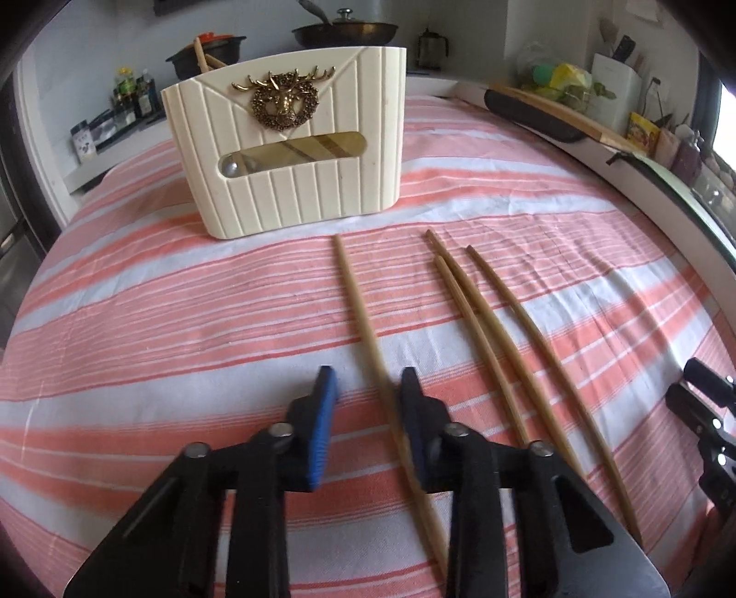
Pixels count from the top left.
The striped tabletop seen at <138, 299> sits 15.5 centimetres from the camera.
Judging by eye, the surface at <543, 221> is 20.9 centimetres from the camera.
The distance from the camera to the surface at <174, 343> comes out to 13.5 centimetres.
distance from the striped tabletop seen at <138, 299> to the surface at <588, 197> is roughly 46.6 centimetres
The surface at <588, 197> lies at roughly 25.2 centimetres from the camera.
Measured in 3D, the distance from the surface at <273, 103> to the surface at <543, 221> is 22.9 centimetres.
The estimated depth of the surface at <572, 400> from the camera is 11.3 centimetres.
The surface at <384, 492> lies at roughly 9.4 centimetres from the camera.
